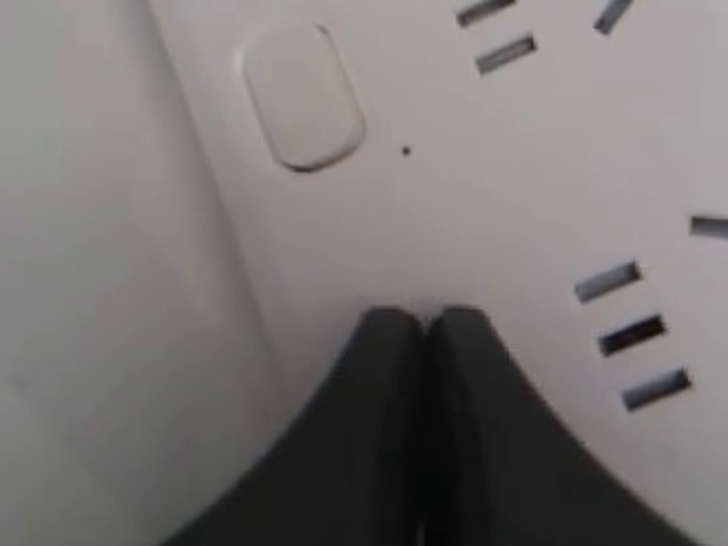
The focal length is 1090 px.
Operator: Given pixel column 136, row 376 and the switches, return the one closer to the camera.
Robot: switches
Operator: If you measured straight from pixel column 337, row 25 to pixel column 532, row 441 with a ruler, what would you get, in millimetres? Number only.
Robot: 62
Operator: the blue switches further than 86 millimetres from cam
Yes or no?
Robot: No blue switches in view
